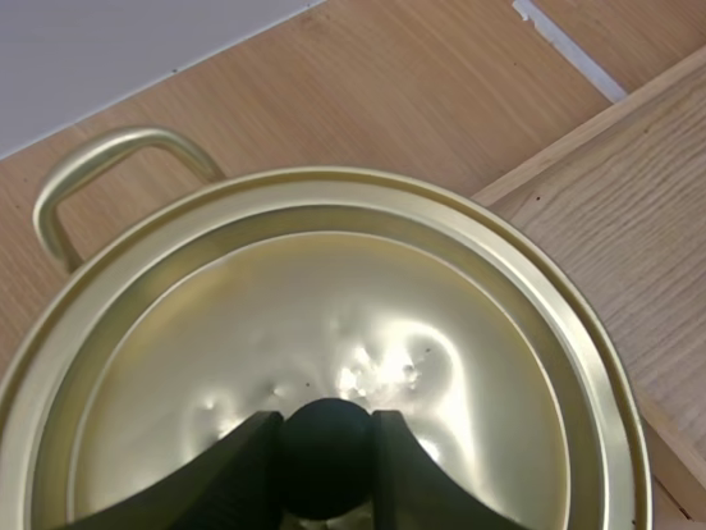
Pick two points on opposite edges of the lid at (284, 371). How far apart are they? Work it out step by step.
Real size ≈ 16.7 cm
Edges: (22, 348), (632, 402)
Size in pixels = √((632 - 22)² + (402 - 348)²) = 612 px
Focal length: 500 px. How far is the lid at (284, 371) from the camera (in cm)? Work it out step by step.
Depth = focal length × real size / size in pixels = 500 × 16.7 / 612 = 13.6 cm
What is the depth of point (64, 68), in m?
0.24
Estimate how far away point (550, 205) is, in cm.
23.5
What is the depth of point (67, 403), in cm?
13.0
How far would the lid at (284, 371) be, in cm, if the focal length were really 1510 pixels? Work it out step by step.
Depth = focal length × real size / size in pixels = 1510 × 16.7 / 612 = 41.2 cm
